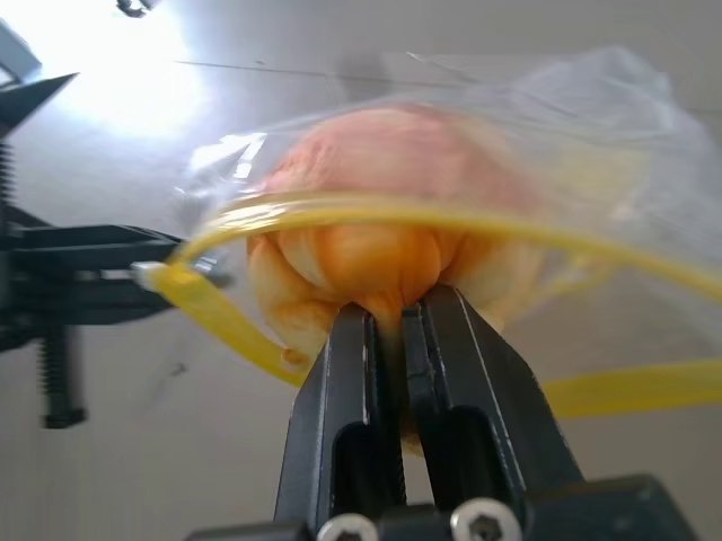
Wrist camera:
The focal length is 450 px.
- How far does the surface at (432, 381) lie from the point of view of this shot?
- Approximately 6.7cm.
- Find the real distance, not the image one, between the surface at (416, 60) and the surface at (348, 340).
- Approximately 27.0cm.
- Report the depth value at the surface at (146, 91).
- Approximately 47.2cm.
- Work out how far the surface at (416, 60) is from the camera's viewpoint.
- Approximately 29.6cm.
